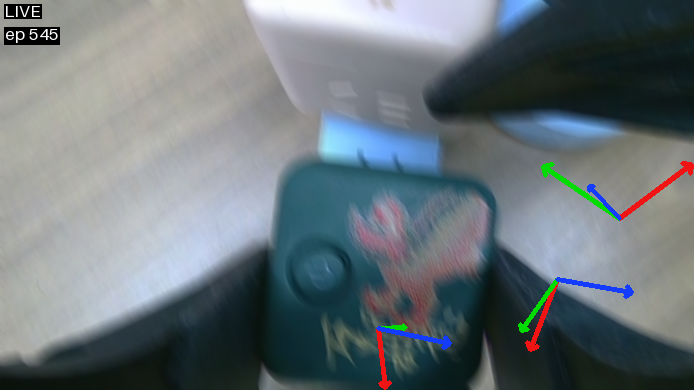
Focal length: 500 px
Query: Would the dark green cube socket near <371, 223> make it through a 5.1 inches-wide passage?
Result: yes
